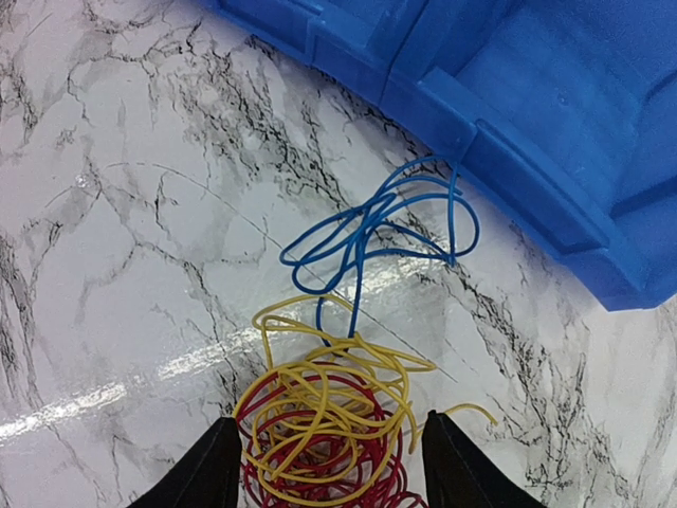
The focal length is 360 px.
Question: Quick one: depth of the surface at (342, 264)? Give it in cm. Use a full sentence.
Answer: The estimated depth of the surface at (342, 264) from the camera is 16.7 cm.

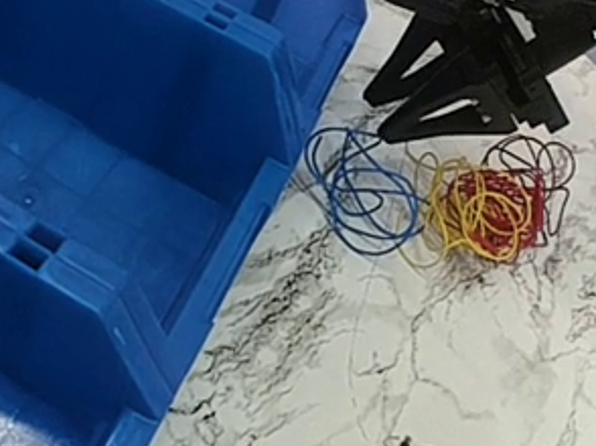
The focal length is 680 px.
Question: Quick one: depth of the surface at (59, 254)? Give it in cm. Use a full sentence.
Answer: The estimated depth of the surface at (59, 254) from the camera is 21.4 cm.

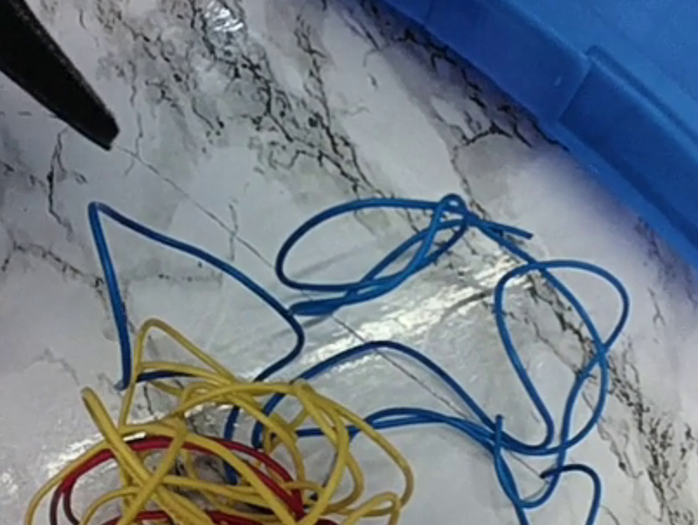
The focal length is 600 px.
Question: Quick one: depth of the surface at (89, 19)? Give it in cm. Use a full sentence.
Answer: The estimated depth of the surface at (89, 19) from the camera is 17.7 cm.

